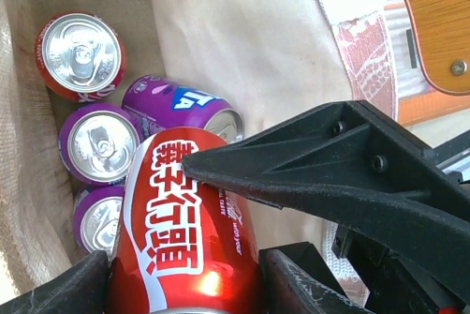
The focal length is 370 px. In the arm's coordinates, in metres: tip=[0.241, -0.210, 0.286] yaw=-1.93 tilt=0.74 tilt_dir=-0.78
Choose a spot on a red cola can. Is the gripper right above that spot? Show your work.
Red cola can: pixel (186, 301)
Where the gripper would land: (188, 257)
Error right in the image: about -0.012 m
Error up in the image: about -0.002 m
Image right, in the arm's axes = (cos(yaw), sin(yaw)) = (cos(-1.93), sin(-1.93)) = (-0.352, -0.936)
Image up, in the arm's axes = (-sin(yaw), cos(yaw)) = (0.936, -0.352)
Move = error right * image right + error up * image up = -0.012 * (-0.352, -0.936) + (-0.002) * (0.936, -0.352) = (0.002, 0.012) m
Goal = tip + move = (0.241, -0.210) + (0.002, 0.012) = (0.243, -0.198) m
Distance to move = sqrt(0.002^2 + 0.012^2) = 0.012 m
Lined up (within 0.02 m)? 0.012 < 0.02, so yes
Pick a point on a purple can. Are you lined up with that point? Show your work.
Purple can: pixel (161, 104)
Where the gripper would land: (188, 257)
Error right in the image: about 0.037 m (measured in the arm's xy plane; from this camera angle, the point appears left of the landing spot)
Error up in the image: about 0.075 m
Image right, in the arm's axes = (cos(yaw), sin(yaw)) = (cos(-1.93), sin(-1.93)) = (-0.352, -0.936)
Image up, in the arm's axes = (-sin(yaw), cos(yaw)) = (0.936, -0.352)
Move = error right * image right + error up * image up = 0.037 * (-0.352, -0.936) + 0.075 * (0.936, -0.352) = (0.057, -0.061) m
Goal = tip + move = (0.241, -0.210) + (0.057, -0.061) = (0.298, -0.271) m
Distance to move = sqrt(0.057^2 + (-0.061)^2) = 0.083 m
Lined up (within 0.02 m)? 0.083 >= 0.02, so no
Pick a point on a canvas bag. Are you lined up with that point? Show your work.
Canvas bag: pixel (246, 36)
Where the gripper would land: (188, 257)
Error right in the image: about 0.084 m
Error up in the image: about 0.120 m
Image right, in the arm's axes = (cos(yaw), sin(yaw)) = (cos(-1.93), sin(-1.93)) = (-0.352, -0.936)
Image up, in the arm's axes = (-sin(yaw), cos(yaw)) = (0.936, -0.352)
Move = error right * image right + error up * image up = 0.084 * (-0.352, -0.936) + 0.120 * (0.936, -0.352) = (0.083, -0.121) m
Goal = tip + move = (0.241, -0.210) + (0.083, -0.121) = (0.324, -0.331) m
Distance to move = sqrt(0.083^2 + (-0.121)^2) = 0.147 m
Lined up (within 0.02 m)? 0.147 >= 0.02, so no
